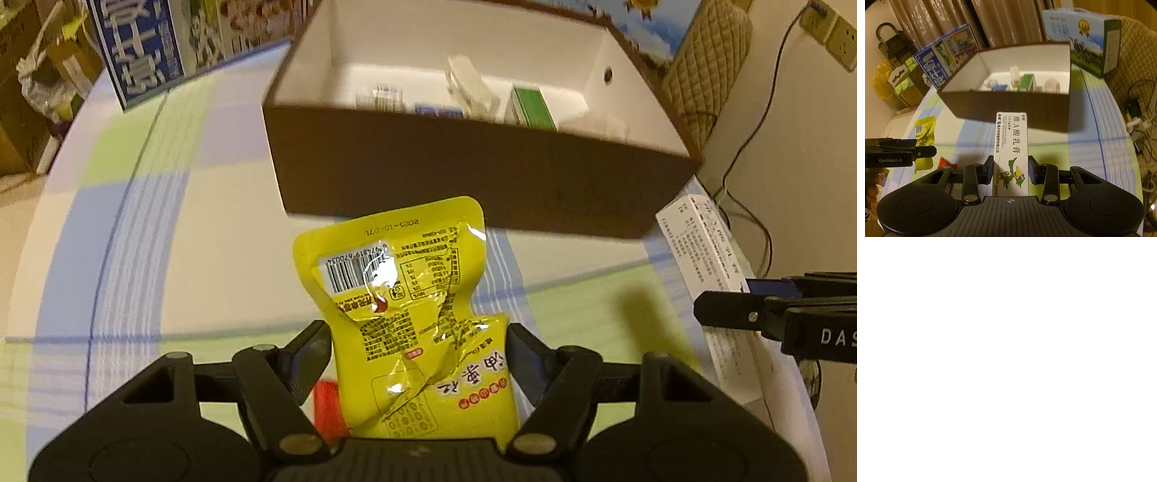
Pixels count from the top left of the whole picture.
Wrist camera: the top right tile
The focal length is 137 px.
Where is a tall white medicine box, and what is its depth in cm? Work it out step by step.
Pixel: (1012, 142)
Opposite edges: (994, 154), (1028, 154)
Apparent size = 1028 - 994 = 34 px
True size ≈ 3.4 cm
Distance = focal length · true size / apparent size = 137 · 3.4 / 34 = 13.7 cm
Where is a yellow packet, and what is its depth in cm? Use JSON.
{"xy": [925, 127], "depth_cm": 22.8}
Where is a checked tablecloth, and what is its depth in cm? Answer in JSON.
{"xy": [1093, 142], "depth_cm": 26.1}
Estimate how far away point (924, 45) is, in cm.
134.9
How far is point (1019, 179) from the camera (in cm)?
12.3
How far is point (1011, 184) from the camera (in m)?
0.120
